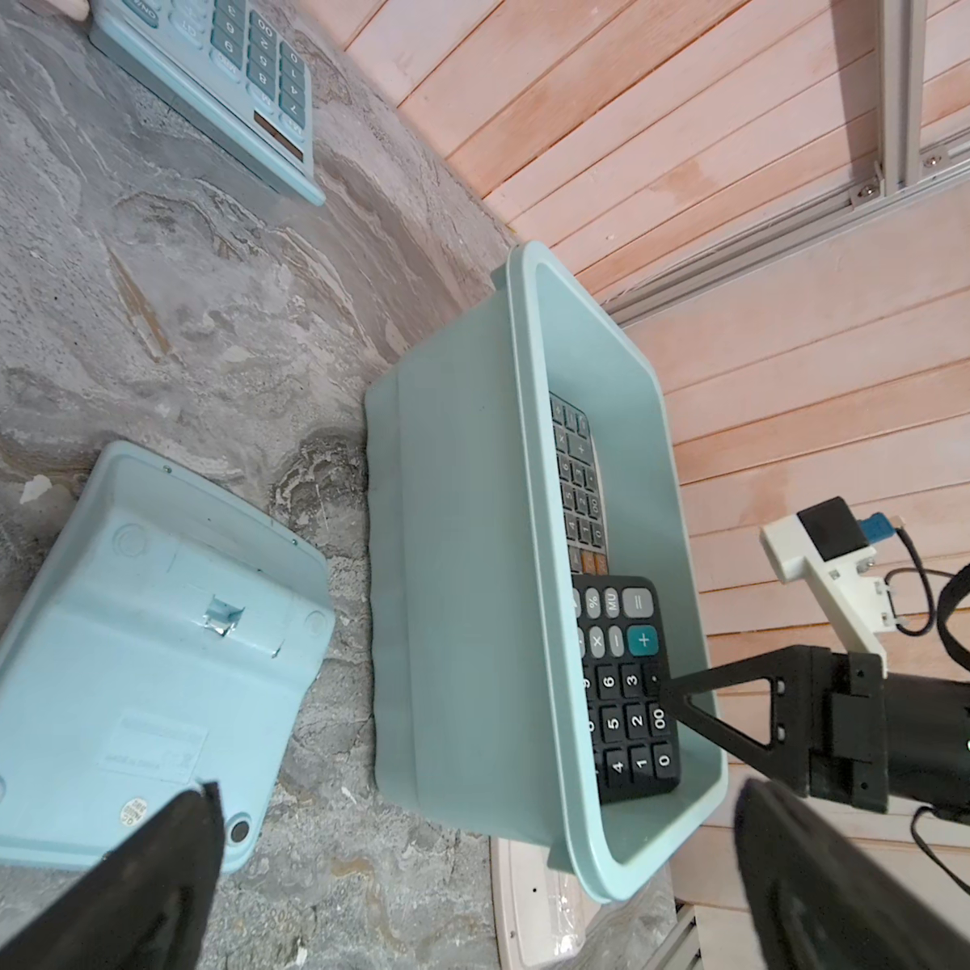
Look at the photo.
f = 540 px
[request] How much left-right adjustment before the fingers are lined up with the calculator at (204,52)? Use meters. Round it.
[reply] Looks like 0.14m left.
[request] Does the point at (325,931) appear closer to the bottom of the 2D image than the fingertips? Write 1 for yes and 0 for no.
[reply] 1.
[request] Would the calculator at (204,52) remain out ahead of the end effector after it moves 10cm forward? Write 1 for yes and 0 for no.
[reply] 1
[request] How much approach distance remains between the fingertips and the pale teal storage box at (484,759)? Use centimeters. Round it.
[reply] That'd be 10cm.
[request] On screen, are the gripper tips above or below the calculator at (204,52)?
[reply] The gripper tips appear below the calculator at (204,52) in the 2D image.
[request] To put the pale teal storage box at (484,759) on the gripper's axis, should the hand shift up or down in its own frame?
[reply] The gripper should go down.
